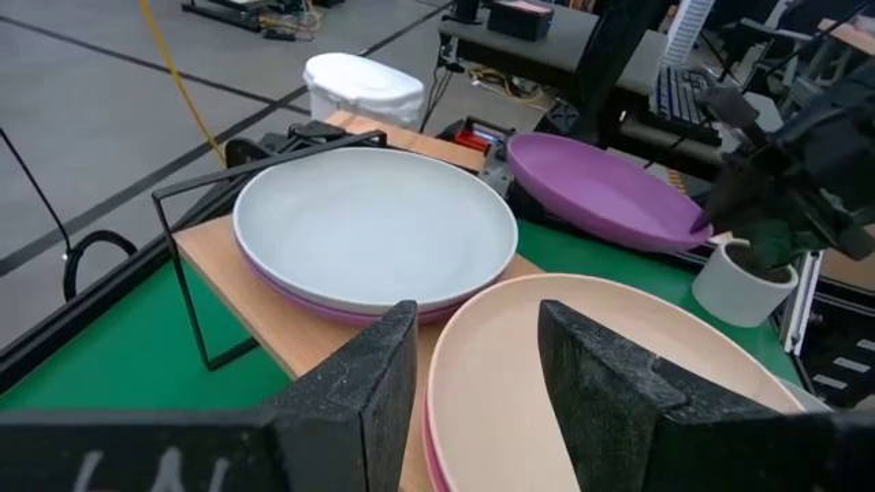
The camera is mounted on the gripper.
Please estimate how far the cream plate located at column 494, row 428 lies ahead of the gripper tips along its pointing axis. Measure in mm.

92 mm

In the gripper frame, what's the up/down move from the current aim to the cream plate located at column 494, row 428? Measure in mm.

down: 114 mm

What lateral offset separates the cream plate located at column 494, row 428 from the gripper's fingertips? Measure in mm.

right: 18 mm

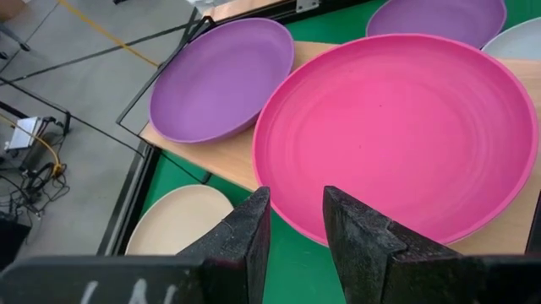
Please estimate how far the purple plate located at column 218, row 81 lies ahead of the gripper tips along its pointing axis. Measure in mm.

276 mm

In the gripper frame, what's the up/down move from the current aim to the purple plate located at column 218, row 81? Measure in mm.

up: 23 mm

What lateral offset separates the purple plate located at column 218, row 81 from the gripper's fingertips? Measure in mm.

left: 83 mm

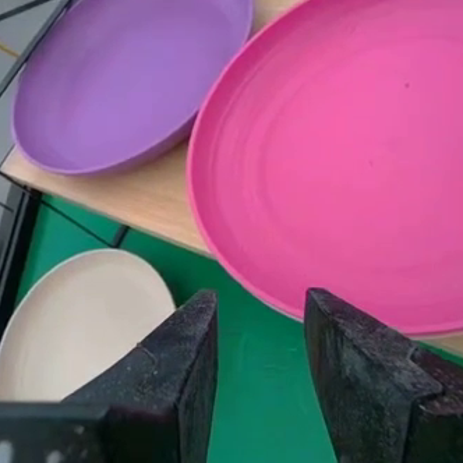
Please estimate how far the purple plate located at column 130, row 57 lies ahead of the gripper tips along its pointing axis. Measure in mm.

280 mm

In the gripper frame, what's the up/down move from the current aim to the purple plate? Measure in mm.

up: 66 mm

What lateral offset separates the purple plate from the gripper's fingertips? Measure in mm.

left: 83 mm

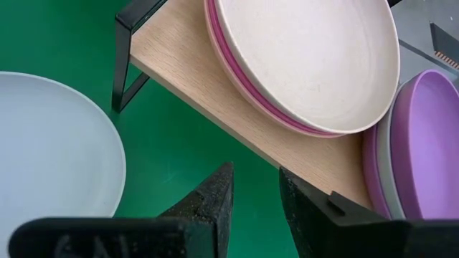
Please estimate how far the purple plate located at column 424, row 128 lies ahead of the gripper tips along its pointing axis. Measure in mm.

176 mm

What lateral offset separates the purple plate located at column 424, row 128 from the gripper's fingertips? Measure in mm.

right: 234 mm

